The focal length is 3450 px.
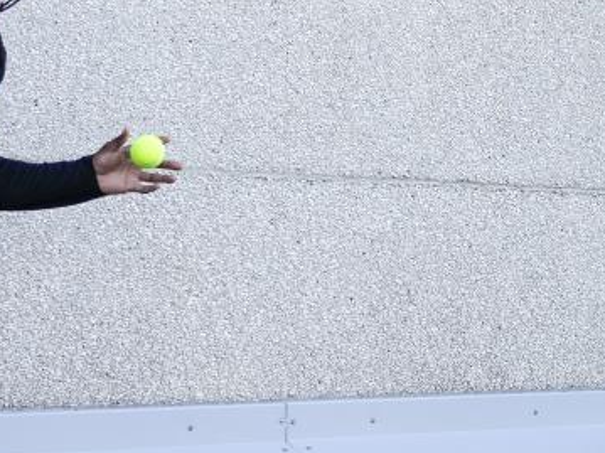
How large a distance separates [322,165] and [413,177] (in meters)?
0.48

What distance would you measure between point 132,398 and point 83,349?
10.4 inches

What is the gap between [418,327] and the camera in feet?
36.8

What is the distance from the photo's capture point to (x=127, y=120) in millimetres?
10064

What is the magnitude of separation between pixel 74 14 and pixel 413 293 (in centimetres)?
185

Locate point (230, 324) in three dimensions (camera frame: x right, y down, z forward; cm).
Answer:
(-22, 30, 1044)

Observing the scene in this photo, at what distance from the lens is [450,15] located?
11403mm

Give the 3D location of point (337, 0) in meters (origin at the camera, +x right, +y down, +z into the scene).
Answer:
(0.11, -0.71, 10.91)

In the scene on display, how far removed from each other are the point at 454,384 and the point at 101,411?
1930mm

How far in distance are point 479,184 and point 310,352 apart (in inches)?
43.0

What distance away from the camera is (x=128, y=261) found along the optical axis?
397 inches

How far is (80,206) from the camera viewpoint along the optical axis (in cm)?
996

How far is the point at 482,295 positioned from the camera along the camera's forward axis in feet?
37.8

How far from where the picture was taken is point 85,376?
9.90m

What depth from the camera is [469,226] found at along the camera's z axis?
11.5 metres

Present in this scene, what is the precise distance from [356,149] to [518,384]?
4.01 ft

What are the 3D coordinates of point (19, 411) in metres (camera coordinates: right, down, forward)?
(-0.79, 0.52, 9.62)

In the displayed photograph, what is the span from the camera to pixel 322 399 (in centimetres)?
1072
